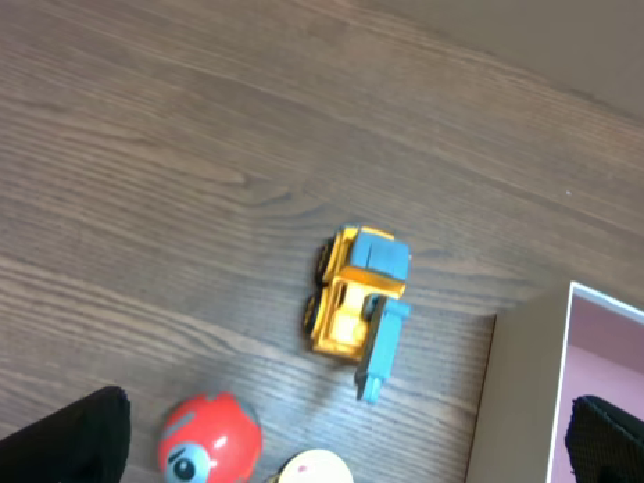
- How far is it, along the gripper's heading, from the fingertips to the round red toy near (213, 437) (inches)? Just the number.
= 4.0
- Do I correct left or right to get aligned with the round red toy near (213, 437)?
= left
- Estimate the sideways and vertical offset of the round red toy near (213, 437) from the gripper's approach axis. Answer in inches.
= 2.9 left; 4.9 down
